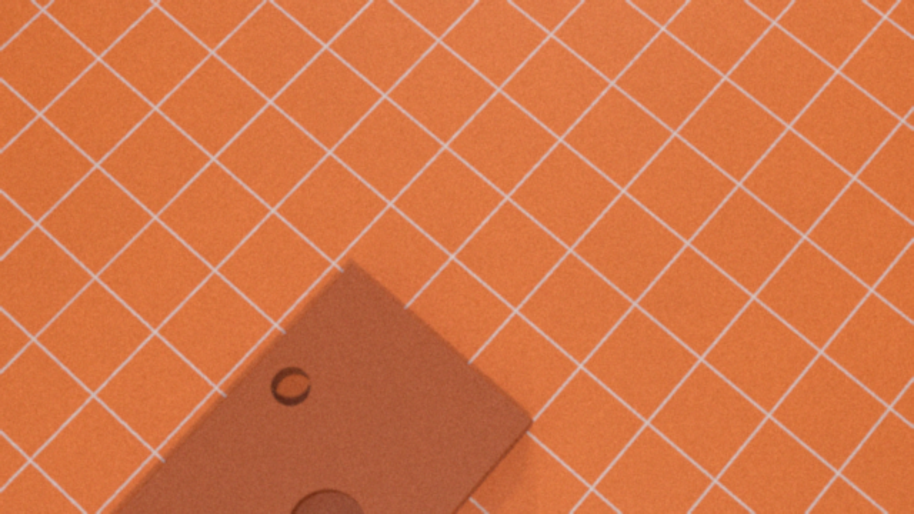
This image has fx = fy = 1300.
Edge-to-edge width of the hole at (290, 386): 1.0 centimeters
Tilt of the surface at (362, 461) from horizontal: 0 degrees
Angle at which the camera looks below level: 74 degrees
